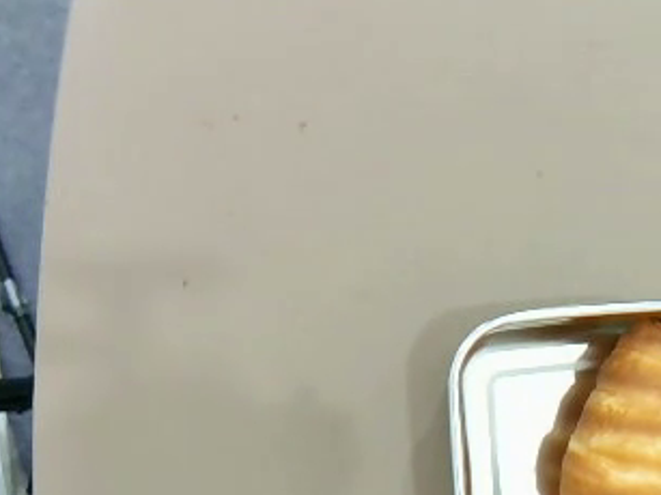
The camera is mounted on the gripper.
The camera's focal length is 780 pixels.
* **the ridged croissant-like bread near [638, 459] depth from viewpoint (inches):** 11.6
* **distance from camera to point [63, 214] (inches):** 15.0
* **distance from camera to point [388, 255] (inches):** 14.7
* **point [177, 293] camera depth (inches):** 14.7
